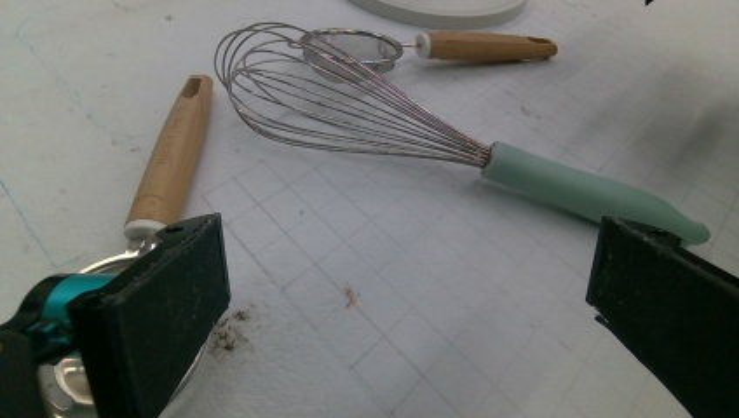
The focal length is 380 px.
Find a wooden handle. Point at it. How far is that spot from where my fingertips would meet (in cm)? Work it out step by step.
Where the fingertips would meet: at (402, 233), depth ≈ 11.4 cm
Wooden handle: at (473, 47), depth ≈ 27.7 cm
Forward = object depth − fingertip depth = 27.7 − 11.4 = 16.3 cm
Right of the fingertips ≈ 6.6 cm
Down from the fingertips ≈ -12.6 cm
Straight-line distance = √(forward² + right² + down²) = √(16.3² + 6.6² + (-12.6)²) = 21.6 cm
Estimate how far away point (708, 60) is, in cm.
33.9
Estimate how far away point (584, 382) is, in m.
0.167
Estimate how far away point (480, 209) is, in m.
0.217
